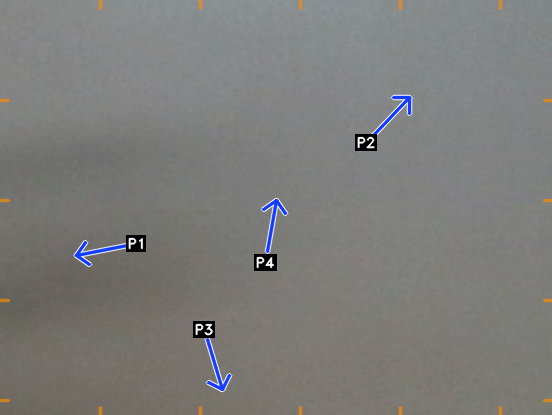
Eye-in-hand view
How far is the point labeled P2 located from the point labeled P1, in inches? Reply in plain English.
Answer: The distance separating the point labeled P2 and the point labeled P1 is roughly 10.9 inches.
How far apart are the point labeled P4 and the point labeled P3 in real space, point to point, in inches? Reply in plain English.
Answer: The vector from the point labeled P4 to the point labeled P3 has a length of 6.2 inches.
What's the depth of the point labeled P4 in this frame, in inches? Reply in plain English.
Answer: Seen from the camera, the point labeled P4 lies at a depth of 23.9 inches.
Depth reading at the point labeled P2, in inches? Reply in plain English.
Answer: The distance from the camera to the point labeled P2 is 23.8 inches.
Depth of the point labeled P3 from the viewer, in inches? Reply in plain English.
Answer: The point labeled P3 sits 25.0 inches from the camera.
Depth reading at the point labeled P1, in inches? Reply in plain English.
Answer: From where the picture was taken, the point labeled P1 is about 23.5 inches away.
